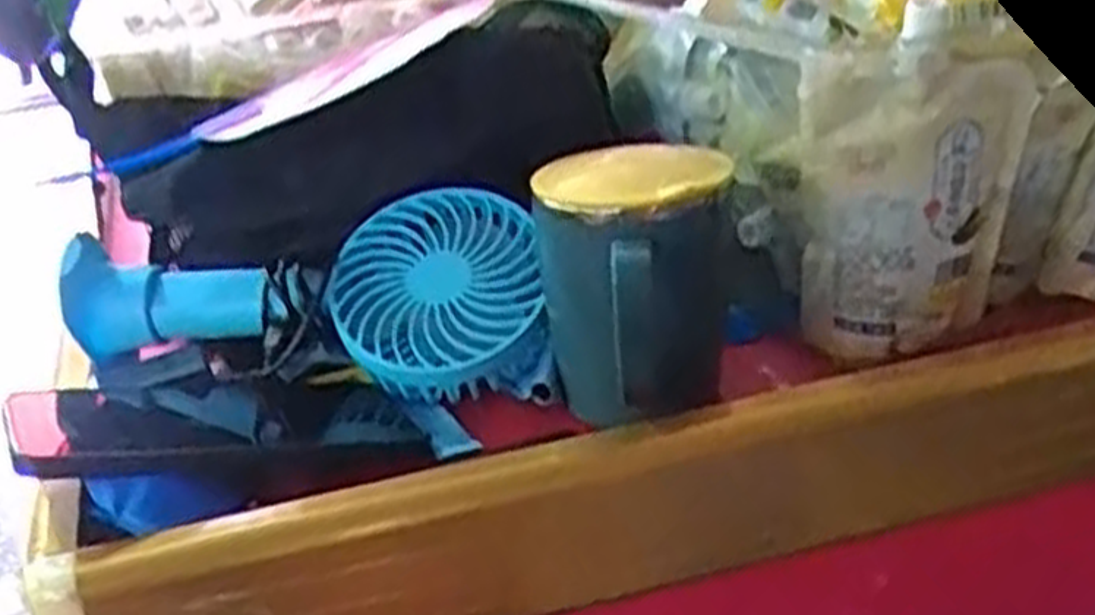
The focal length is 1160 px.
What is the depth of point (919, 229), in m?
0.476
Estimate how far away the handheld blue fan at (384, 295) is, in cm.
56.2
